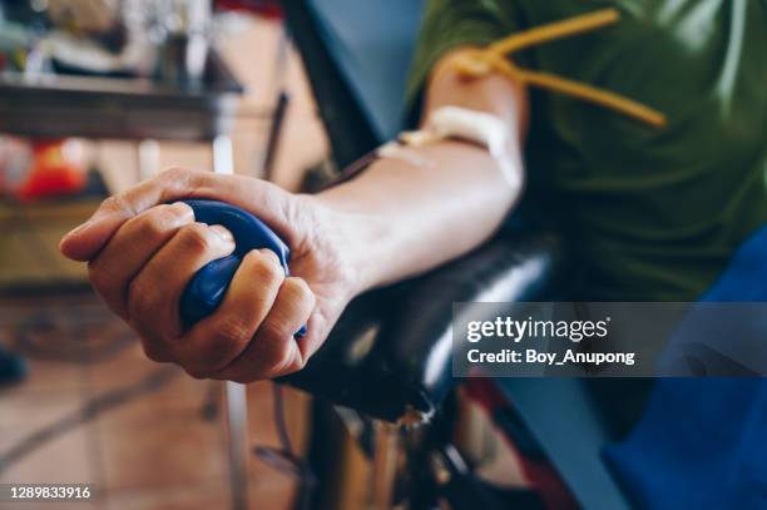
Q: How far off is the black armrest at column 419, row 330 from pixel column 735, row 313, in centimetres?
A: Around 23.4 cm, point to point.
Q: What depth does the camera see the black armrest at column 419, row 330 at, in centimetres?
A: 61.6 cm.
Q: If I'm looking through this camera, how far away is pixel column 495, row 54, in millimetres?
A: Estimated at 853 mm.
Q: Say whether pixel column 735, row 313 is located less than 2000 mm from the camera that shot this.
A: Yes.
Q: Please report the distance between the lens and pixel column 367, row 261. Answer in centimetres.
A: I'd estimate 65.1 cm.
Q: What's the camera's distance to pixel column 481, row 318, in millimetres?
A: Somewhere near 664 mm.
